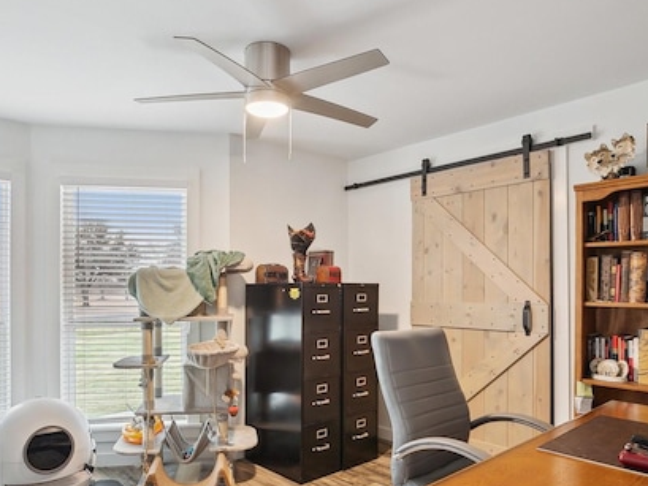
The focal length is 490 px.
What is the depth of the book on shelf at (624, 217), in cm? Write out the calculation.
Opposite edges: (623, 192), (623, 241)
True size ≈ 27.7 cm
Apparent size = 241 - 192 = 49 px
Depth = focal length × true size / apparent size = 490 × 27.7 / 49 = 277.0 cm
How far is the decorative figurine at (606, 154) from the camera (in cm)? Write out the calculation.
Opposite edges: (587, 168), (636, 146)
True size ≈ 30.5 cm
Apparent size = √((636 - 587)² + (168 - 146)²) = 54 px
Depth = focal length × true size / apparent size = 490 × 30.5 / 54 = 276.8 cm
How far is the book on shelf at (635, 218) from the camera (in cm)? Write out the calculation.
Opposite edges: (636, 190), (636, 240)
True size ≈ 27.4 cm
Apparent size = 240 - 190 = 50 px
Depth = focal length × true size / apparent size = 490 × 27.4 / 50 = 268.5 cm
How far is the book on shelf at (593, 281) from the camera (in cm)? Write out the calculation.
Opposite edges: (592, 256), (592, 302)
True size ≈ 26.8 cm
Apparent size = 302 - 256 = 46 px
Depth = focal length × true size / apparent size = 490 × 26.8 / 46 = 285.5 cm
